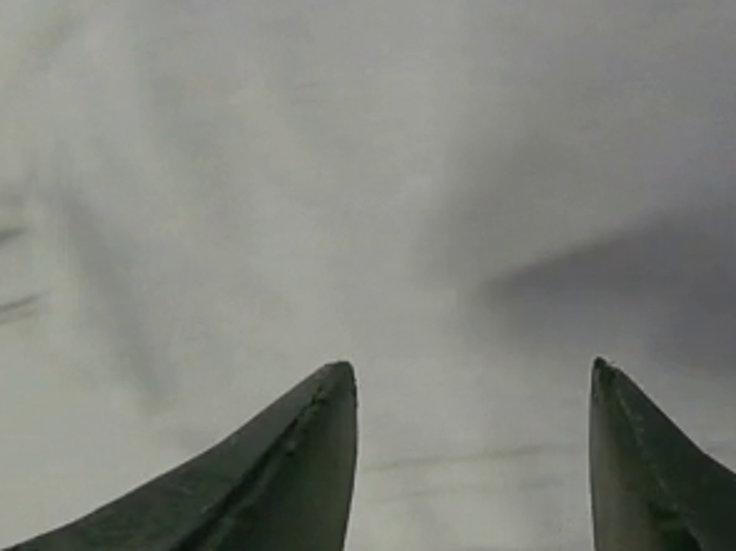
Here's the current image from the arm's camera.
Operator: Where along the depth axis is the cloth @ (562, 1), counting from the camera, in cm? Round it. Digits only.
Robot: 16
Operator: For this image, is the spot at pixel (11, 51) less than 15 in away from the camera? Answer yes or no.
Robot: yes
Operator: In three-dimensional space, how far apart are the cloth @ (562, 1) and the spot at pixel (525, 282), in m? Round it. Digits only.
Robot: 0.05
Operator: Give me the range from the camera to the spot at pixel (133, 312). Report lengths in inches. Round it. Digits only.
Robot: 8
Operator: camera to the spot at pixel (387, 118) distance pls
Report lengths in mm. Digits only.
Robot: 175
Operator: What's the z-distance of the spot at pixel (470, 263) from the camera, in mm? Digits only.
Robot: 179
